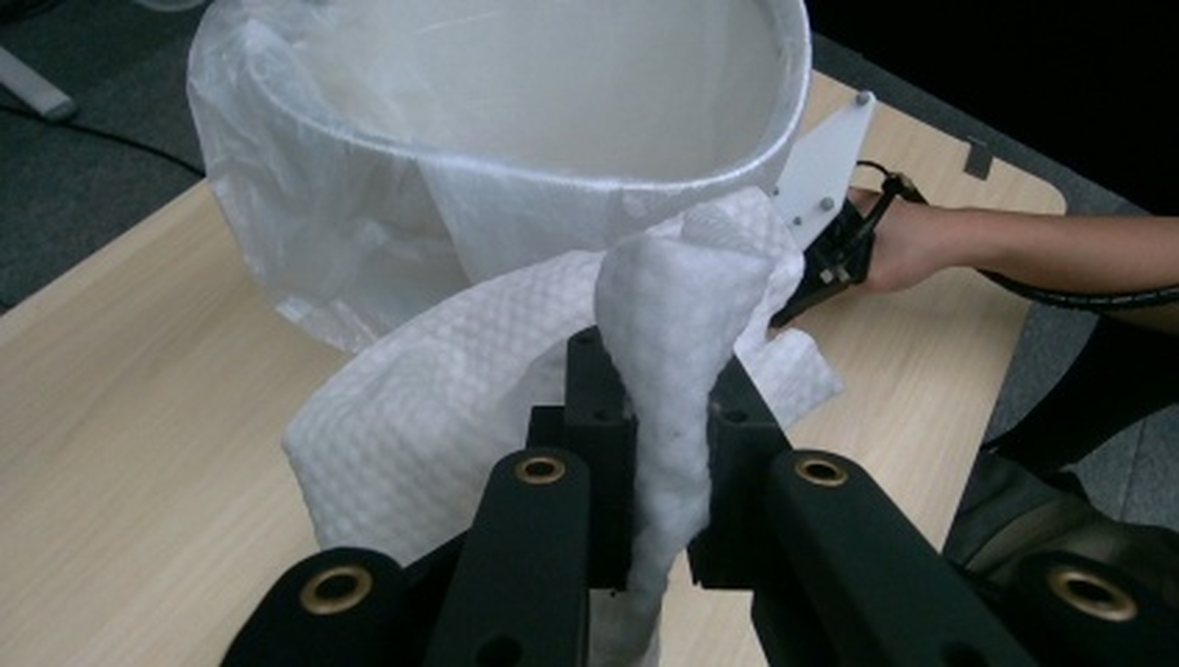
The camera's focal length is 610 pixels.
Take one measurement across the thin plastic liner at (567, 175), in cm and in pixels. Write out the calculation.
True span ≈ 20.8 cm
Edges: (209, 175), (779, 175)
Span in the image = 779 − 209 = 570 px
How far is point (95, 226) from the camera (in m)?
1.232
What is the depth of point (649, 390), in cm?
8.2
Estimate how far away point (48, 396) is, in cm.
38.8
